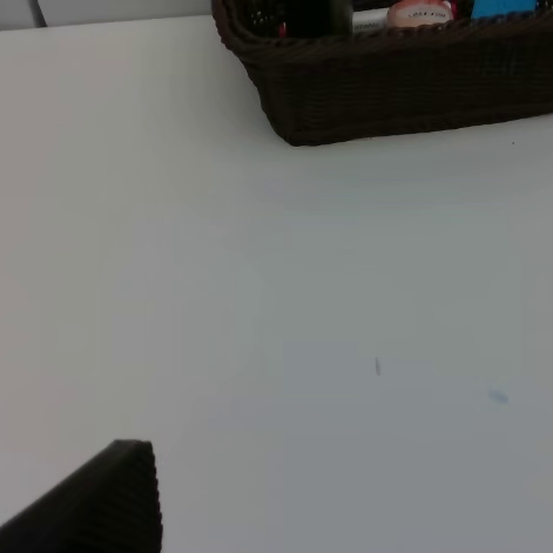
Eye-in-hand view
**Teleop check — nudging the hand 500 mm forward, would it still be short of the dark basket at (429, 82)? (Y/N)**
N

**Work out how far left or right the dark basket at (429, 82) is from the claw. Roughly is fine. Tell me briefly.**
Should be 43 mm right.

